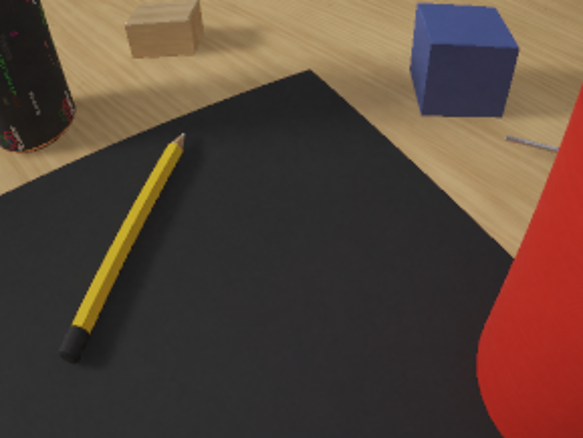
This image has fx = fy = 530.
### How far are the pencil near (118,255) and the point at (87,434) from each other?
8 cm.

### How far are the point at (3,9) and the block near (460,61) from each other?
23 cm.

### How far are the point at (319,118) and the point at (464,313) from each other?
14 cm.

